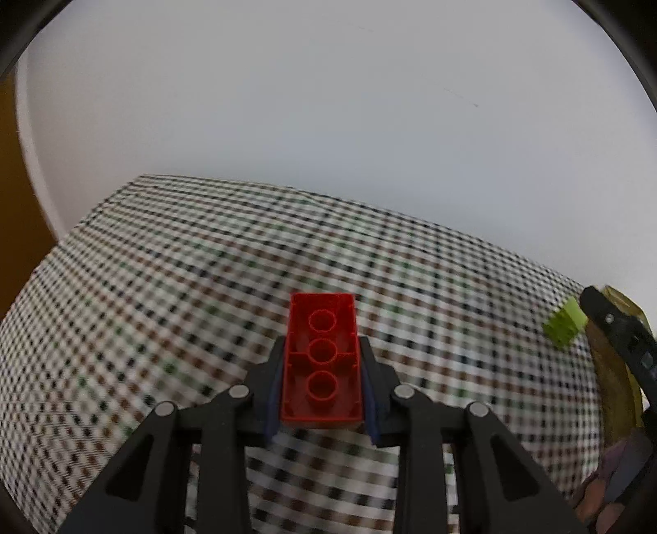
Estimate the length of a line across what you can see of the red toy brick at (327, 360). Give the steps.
True span ≈ 3.2 cm
Endpoints: (284, 360), (359, 360)
Span in pixels = 359 − 284 = 75 px
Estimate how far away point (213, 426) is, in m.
0.060
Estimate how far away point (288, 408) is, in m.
0.091
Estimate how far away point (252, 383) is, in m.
0.086
